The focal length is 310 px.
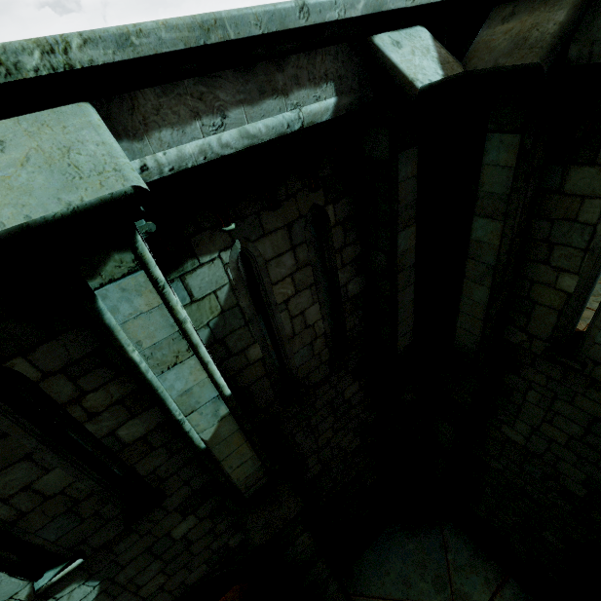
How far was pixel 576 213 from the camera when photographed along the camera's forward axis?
3.39 meters

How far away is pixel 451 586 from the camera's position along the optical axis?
23.3ft

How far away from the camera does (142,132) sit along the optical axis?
216 cm

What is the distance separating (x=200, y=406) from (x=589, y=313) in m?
6.66

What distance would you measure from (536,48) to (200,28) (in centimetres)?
257

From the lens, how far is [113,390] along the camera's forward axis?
2990mm

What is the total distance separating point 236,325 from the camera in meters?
3.55

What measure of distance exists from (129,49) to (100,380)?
8.44ft

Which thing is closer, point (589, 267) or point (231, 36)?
point (231, 36)

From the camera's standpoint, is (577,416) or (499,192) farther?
(577,416)

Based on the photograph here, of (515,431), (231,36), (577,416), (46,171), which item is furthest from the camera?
(515,431)

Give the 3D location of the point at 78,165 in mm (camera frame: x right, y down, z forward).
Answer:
(-1189, -722, 1688)

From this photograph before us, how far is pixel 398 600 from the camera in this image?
7086mm

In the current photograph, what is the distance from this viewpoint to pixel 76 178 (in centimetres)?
166

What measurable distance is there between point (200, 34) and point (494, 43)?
8.28 ft

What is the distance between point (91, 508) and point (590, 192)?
6270 mm

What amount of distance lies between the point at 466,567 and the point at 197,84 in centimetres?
1047

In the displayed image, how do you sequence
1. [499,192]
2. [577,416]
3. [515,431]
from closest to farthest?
[499,192], [577,416], [515,431]

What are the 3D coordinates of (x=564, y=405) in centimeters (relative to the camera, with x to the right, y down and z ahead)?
(393, 158, 460)

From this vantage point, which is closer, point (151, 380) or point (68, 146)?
point (68, 146)

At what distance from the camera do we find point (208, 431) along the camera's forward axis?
3.31 metres

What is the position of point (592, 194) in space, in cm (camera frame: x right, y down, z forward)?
(302, -110, 321)

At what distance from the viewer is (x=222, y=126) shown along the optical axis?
2437 mm
